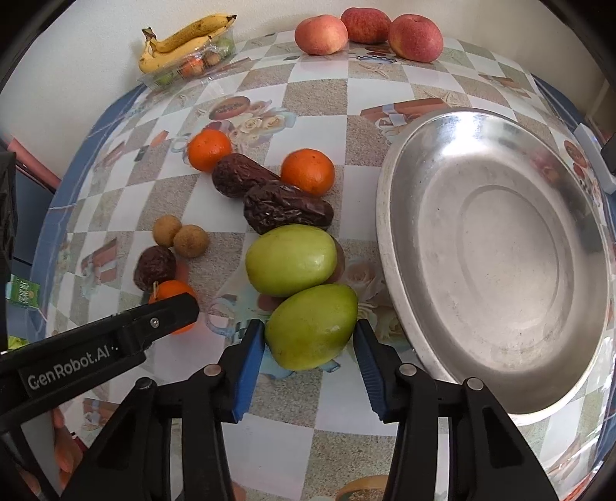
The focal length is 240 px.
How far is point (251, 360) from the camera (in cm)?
8.5
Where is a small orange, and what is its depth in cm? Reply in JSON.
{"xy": [307, 169], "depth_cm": 13.8}
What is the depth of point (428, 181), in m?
0.145
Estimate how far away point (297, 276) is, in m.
0.118
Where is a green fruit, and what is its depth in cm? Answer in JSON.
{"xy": [308, 329], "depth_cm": 10.3}
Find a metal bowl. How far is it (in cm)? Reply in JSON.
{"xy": [492, 246], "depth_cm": 12.9}
